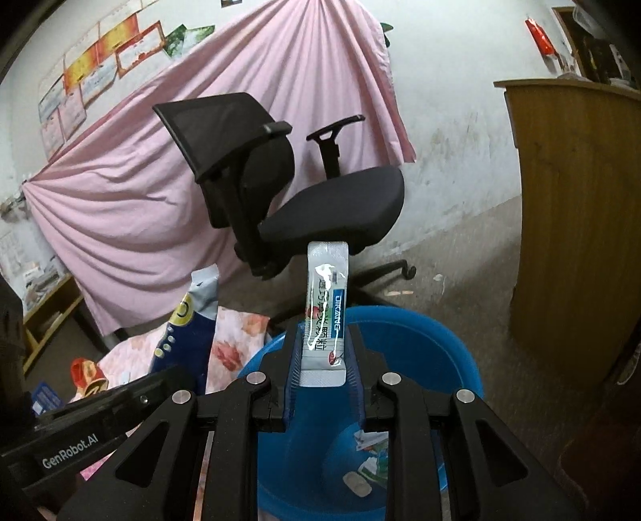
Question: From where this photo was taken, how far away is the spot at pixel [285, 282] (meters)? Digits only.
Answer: 1.184

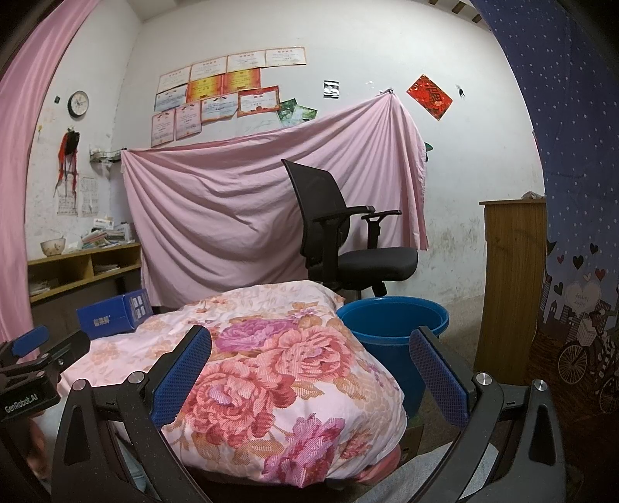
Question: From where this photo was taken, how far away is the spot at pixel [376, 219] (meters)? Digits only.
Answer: 1.290

